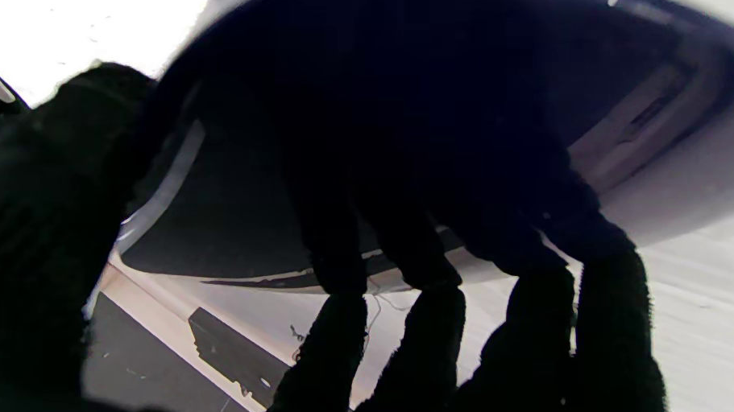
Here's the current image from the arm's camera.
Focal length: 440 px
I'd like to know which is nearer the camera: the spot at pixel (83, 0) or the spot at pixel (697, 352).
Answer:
The spot at pixel (697, 352).
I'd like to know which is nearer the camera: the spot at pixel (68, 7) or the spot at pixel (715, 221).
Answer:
The spot at pixel (715, 221).
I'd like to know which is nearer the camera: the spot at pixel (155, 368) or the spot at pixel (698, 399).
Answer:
The spot at pixel (698, 399).
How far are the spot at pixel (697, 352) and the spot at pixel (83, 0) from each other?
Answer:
About 291 millimetres.
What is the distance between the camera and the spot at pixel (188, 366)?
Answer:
About 562 millimetres.
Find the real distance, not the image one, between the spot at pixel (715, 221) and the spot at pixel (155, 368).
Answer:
About 615 millimetres.
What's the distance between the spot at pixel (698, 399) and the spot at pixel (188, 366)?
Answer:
About 542 millimetres.
